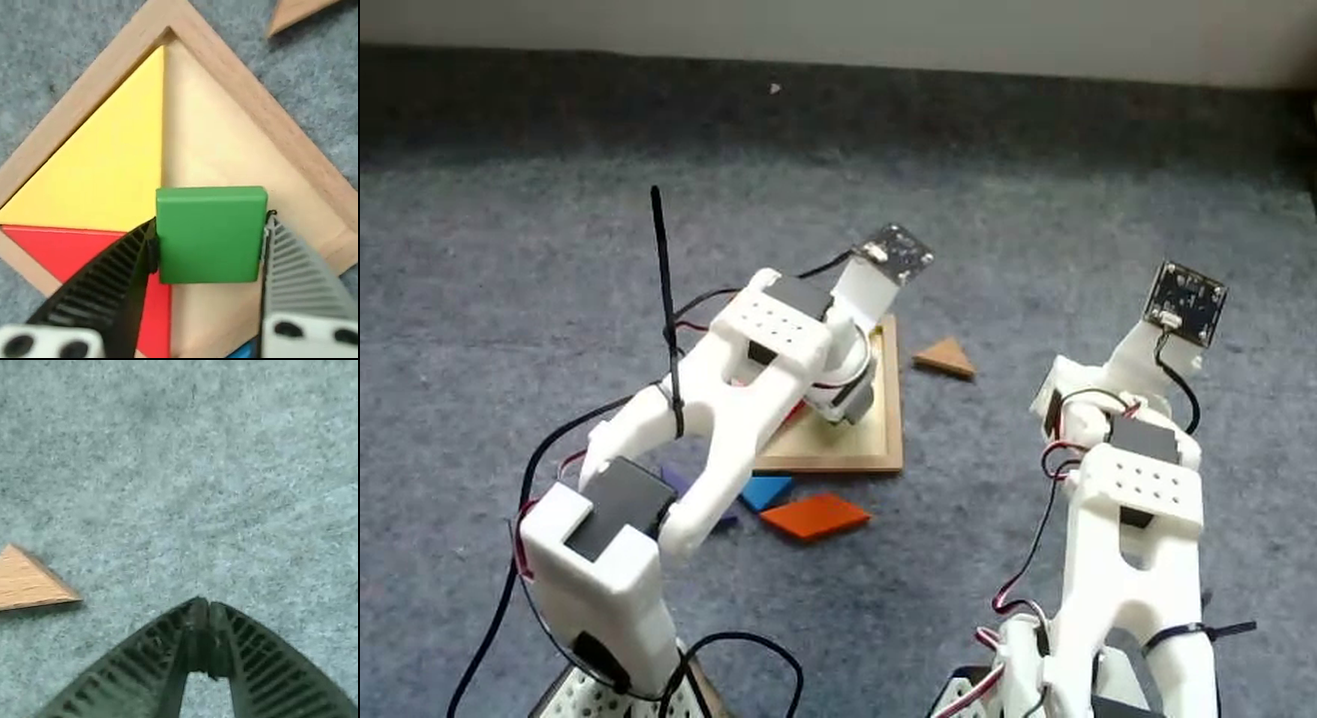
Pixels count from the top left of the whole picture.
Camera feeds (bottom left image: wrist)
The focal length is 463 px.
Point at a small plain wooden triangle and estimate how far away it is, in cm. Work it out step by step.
Location: (12, 582)
Opposite edges: (11, 544), (20, 608)
Span in pixels = √((20 − 11)² + (608 − 544)²) = 65 px
True span ≈ 2.5 cm
Distance from the camera = focal length × true span / span in pixels = 463 × 2.5 / 65 = 17.8 cm
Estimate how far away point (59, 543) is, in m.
0.185
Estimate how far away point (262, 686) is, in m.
0.094
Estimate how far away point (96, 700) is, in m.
0.087
